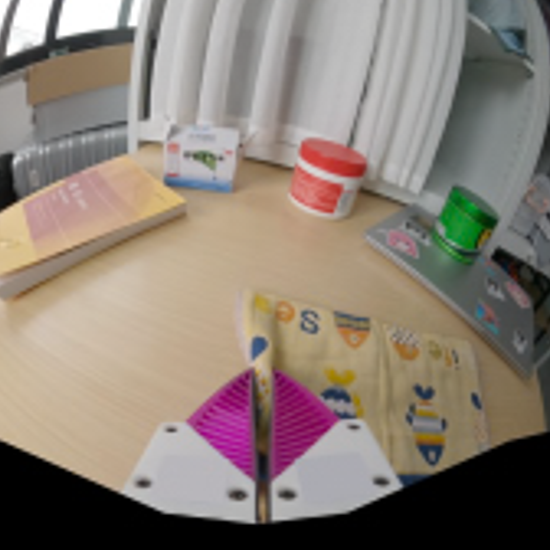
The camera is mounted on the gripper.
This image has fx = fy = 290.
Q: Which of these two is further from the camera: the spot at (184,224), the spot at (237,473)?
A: the spot at (184,224)
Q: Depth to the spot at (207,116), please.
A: 38.2 centimetres
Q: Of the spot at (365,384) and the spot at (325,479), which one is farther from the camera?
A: the spot at (365,384)
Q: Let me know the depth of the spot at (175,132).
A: 33.2 centimetres
